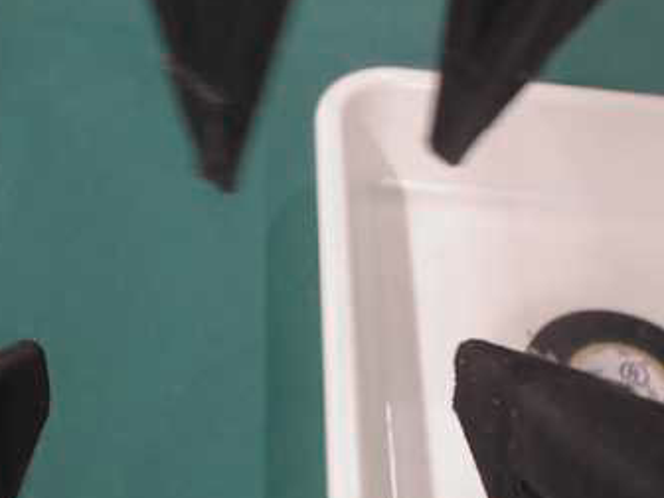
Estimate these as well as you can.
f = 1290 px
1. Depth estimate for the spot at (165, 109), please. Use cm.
49.6
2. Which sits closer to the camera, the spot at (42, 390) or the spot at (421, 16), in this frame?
spot at (42, 390)
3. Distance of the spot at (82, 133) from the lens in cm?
47.9
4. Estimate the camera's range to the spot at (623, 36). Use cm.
58.1
